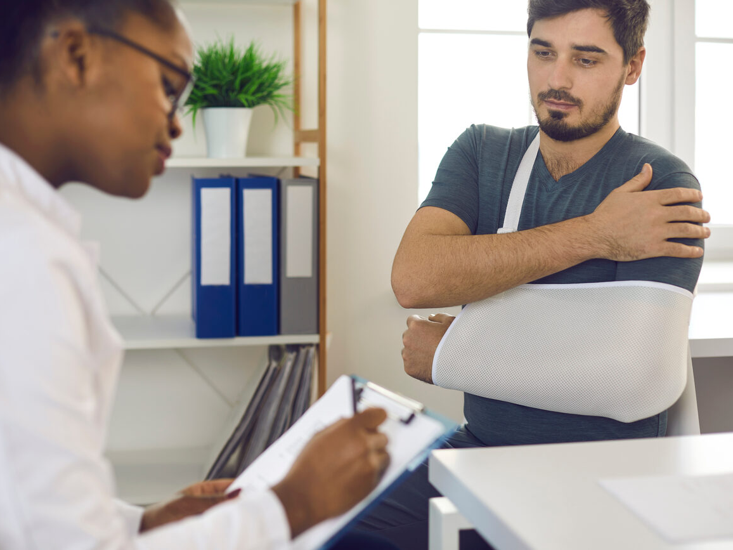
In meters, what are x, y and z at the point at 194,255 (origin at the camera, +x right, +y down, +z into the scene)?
(-0.39, -0.04, 1.58)

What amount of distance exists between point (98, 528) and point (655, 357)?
2.70ft

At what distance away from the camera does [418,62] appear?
188cm

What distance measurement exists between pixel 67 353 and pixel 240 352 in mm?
1460

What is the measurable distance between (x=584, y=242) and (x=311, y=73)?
1.00m

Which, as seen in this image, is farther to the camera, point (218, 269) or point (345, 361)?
point (345, 361)

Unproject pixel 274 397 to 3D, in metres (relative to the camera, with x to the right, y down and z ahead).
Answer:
(-0.21, 0.29, 1.62)

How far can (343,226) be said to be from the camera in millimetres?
1905

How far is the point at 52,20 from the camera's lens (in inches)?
20.5

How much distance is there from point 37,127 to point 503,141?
99 centimetres

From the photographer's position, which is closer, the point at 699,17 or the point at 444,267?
the point at 444,267

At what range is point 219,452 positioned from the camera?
1627 millimetres

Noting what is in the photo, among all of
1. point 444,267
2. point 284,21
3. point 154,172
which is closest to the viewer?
point 154,172

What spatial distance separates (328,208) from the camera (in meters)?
1.90

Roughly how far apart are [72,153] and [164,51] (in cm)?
11

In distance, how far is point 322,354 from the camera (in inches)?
64.5

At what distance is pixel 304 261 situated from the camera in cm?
159

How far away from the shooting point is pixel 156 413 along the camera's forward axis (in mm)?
1885

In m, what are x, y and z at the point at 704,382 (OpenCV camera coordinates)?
(0.98, 0.31, 1.98)

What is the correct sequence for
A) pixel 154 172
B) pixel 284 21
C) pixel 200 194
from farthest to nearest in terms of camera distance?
pixel 284 21, pixel 200 194, pixel 154 172

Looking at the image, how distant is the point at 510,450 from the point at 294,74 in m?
1.31

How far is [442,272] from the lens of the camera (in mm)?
1166
